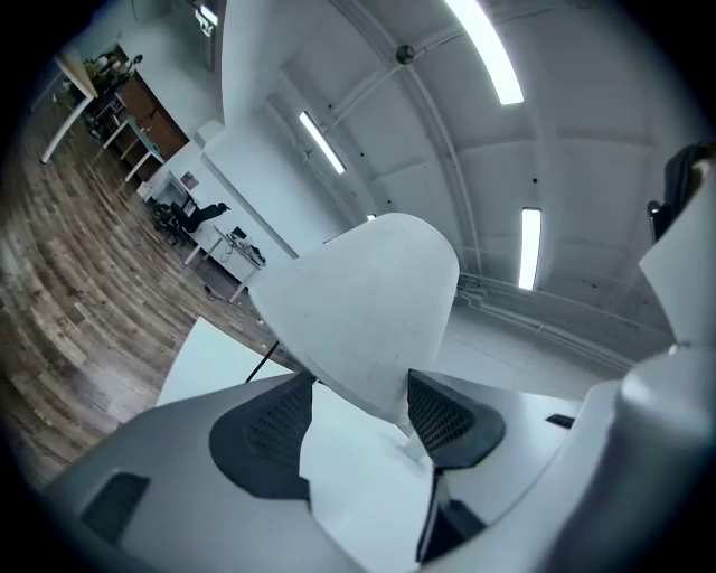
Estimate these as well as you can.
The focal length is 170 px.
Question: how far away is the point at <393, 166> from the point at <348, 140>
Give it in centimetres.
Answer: Somewhere around 102 cm.

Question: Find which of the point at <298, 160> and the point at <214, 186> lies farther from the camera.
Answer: That's the point at <298, 160>.

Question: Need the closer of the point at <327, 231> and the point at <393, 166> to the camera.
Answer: Should be the point at <393, 166>.

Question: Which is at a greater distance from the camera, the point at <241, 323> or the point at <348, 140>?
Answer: Looks like the point at <348, 140>.

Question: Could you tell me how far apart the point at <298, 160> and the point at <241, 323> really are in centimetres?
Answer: They're about 370 cm apart.

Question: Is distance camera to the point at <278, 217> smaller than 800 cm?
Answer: Yes.

